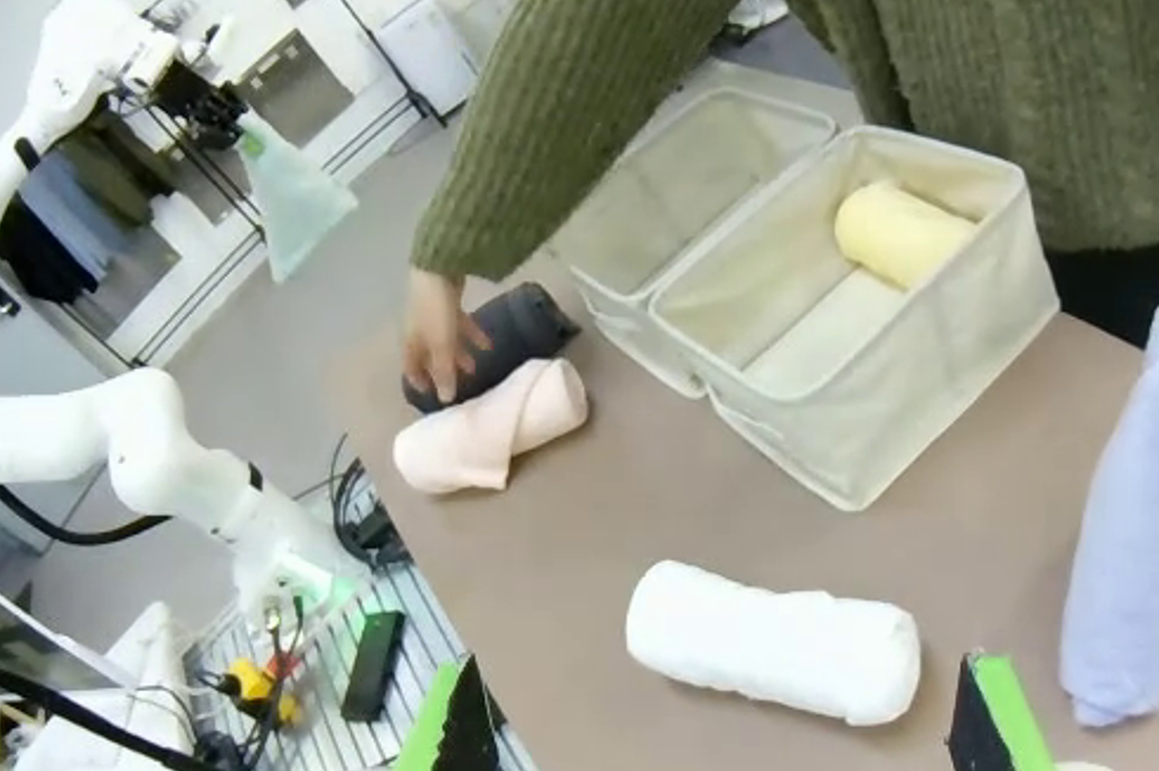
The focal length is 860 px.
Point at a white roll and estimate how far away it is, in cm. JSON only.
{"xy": [814, 651], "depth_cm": 55.6}
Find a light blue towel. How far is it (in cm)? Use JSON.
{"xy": [1131, 597], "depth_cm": 47.9}
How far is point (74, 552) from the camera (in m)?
3.441
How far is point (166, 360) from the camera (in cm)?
397.3
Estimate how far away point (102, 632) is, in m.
2.884
